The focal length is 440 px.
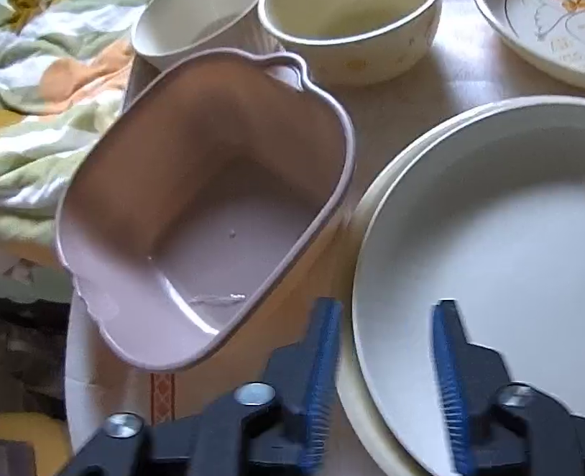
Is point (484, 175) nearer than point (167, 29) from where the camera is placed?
Yes

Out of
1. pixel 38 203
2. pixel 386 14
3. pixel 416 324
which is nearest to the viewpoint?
pixel 416 324

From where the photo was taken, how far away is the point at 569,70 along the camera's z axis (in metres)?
0.193

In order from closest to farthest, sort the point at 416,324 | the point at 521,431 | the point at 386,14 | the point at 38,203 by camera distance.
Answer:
the point at 521,431 < the point at 416,324 < the point at 386,14 < the point at 38,203

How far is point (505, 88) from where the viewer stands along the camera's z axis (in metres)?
0.230

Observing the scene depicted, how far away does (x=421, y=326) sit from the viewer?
0.582 feet

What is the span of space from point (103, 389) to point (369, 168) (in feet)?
0.665

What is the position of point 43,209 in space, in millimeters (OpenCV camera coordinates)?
(-350, -30, 547)

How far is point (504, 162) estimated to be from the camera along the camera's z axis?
0.619 feet

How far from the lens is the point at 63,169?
550mm

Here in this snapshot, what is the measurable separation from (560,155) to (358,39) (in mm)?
116

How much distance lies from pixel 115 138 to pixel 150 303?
9.5cm

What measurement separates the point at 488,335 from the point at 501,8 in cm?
21.7

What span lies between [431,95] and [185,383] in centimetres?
21.7

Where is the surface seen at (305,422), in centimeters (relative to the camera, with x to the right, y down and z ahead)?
(0.1, 3.4, 7.7)

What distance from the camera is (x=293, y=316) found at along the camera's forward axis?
0.727 ft

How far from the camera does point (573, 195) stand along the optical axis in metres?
0.183

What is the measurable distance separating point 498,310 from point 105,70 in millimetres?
786

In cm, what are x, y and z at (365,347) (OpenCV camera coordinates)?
(2.7, 4.2, 16.6)

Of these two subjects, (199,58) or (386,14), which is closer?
(199,58)

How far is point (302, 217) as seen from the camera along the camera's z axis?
0.791ft

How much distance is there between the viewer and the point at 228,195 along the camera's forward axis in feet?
0.872

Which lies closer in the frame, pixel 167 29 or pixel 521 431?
pixel 521 431
